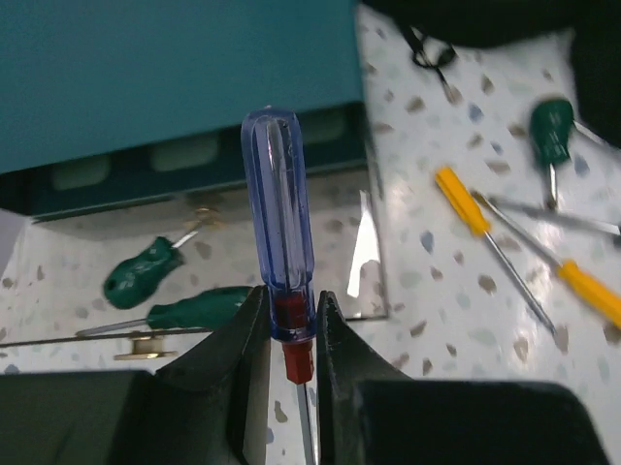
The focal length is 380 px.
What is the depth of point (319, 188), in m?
0.388
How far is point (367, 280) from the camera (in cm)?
35.2
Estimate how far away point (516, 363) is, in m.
0.308
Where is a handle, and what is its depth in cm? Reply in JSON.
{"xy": [447, 179], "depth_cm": 35.2}
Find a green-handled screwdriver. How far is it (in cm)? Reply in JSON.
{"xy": [210, 309], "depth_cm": 26.1}
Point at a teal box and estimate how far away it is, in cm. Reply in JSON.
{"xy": [128, 97], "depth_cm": 26.5}
